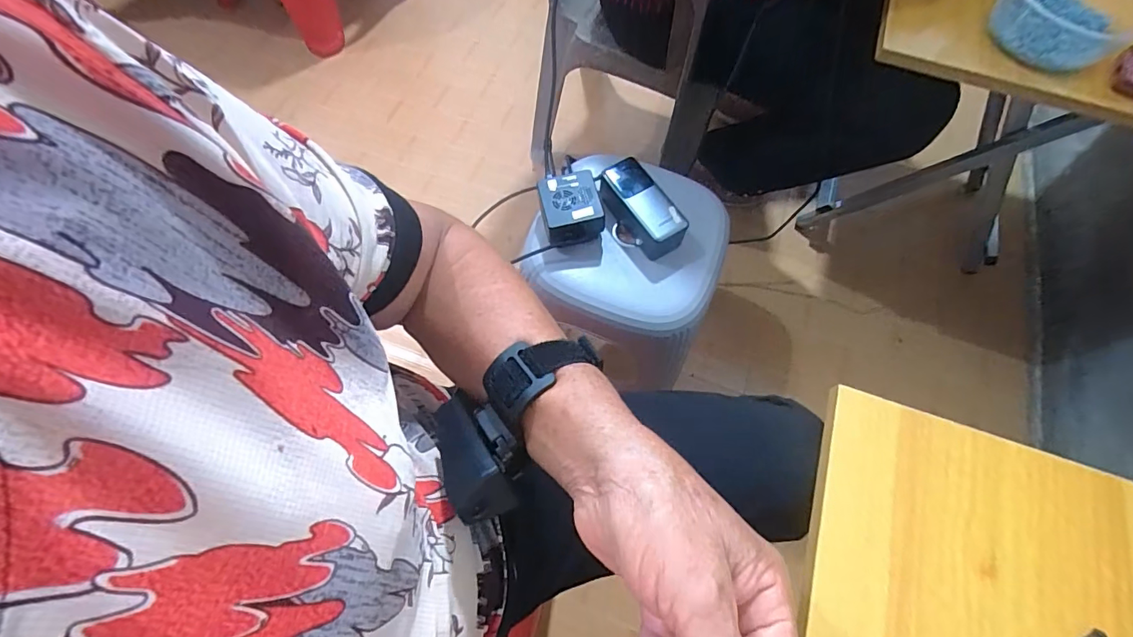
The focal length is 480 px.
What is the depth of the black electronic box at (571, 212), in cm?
62.6
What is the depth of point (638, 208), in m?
0.619
